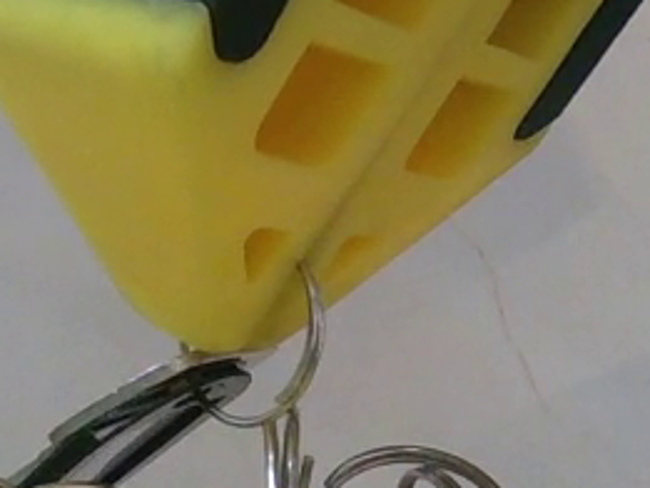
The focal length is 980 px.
Checking: how far is the spot at pixel (561,215) from my camera right now? Tell me briefly. In this image, the depth of the spot at pixel (561,215) is roughly 18.8 inches.
Is distance camera to the spot at pixel (466,290) smaller than 30 inches? Return a boolean. true
is the spot at pixel (180,61) more distant from the lens than the spot at pixel (561,70)
Return a boolean. false
